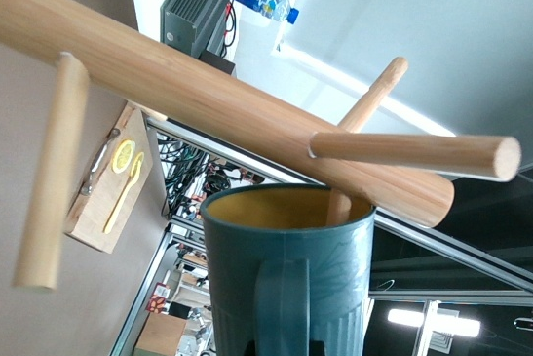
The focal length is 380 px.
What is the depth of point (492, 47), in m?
2.123
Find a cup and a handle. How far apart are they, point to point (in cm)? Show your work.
Cup: at (289, 273), depth: about 12.4 cm
Handle: at (283, 292), depth: about 11.8 cm
Gap in the image plane: about 0.5 cm
Depth gap = 12.4 - 11.8 = 0.6 cm
Distance = sqrt(gap in the image plane^2 + depth gap^2) = sqrt(0.5^2 + 0.6^2) = 0.8 cm
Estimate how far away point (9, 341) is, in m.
0.542
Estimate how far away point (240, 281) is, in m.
0.141
